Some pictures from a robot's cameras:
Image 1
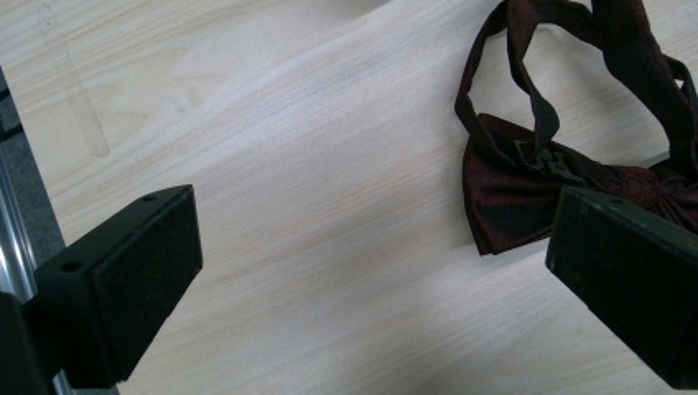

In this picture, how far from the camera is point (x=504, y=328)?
146 millimeters
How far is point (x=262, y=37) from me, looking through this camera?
165 millimeters
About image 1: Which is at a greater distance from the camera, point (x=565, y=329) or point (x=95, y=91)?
Point (x=95, y=91)
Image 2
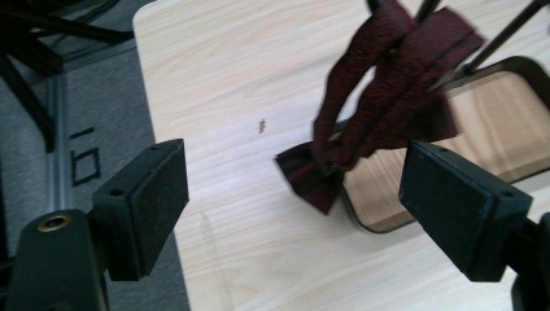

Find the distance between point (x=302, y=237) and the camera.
248 millimeters
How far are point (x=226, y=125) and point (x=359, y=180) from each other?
143 millimeters
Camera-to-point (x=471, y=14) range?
300 millimeters
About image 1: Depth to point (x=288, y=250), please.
156 millimeters
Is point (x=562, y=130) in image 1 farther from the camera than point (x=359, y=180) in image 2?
Nope
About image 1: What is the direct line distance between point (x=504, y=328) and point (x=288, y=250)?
96 millimeters
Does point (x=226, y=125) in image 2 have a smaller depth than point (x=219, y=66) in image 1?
Nope
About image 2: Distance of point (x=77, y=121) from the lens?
1056 millimeters
